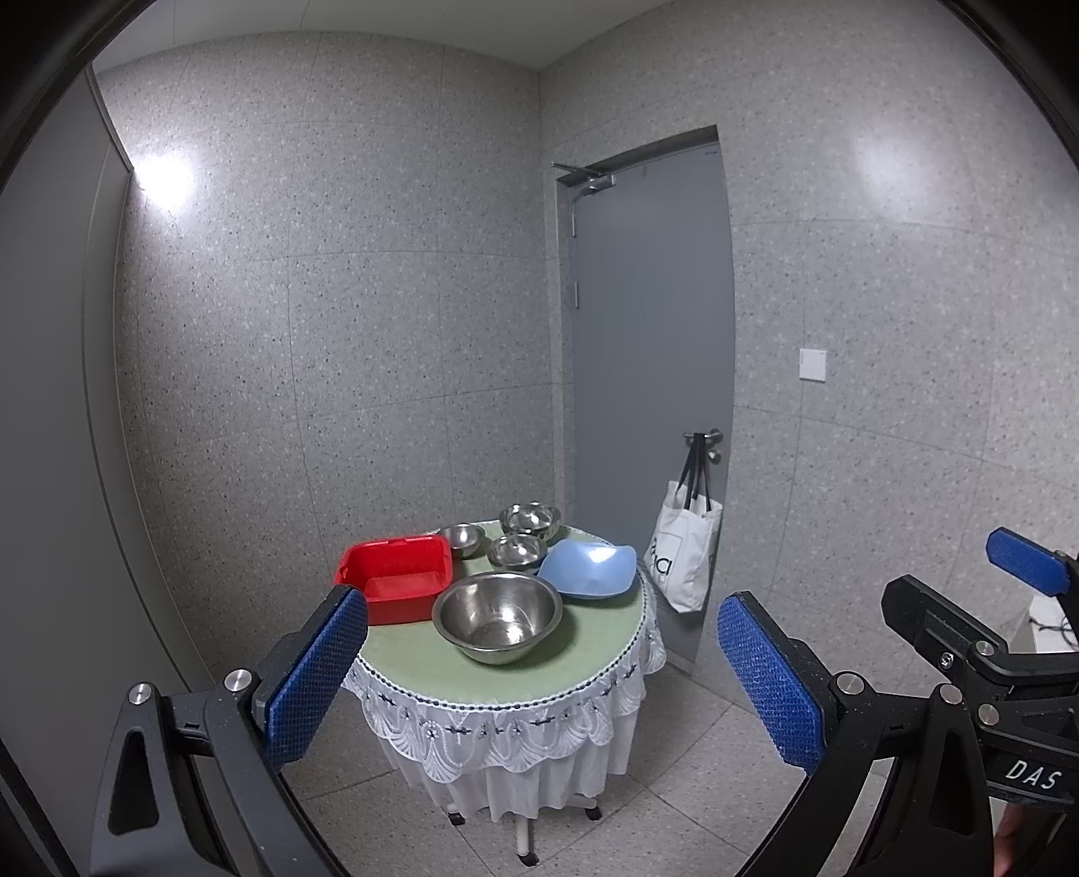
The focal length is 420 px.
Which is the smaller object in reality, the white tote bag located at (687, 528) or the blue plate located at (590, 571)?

the blue plate

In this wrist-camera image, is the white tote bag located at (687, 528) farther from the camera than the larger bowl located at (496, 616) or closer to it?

farther

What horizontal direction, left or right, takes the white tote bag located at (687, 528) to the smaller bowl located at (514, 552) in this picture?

left

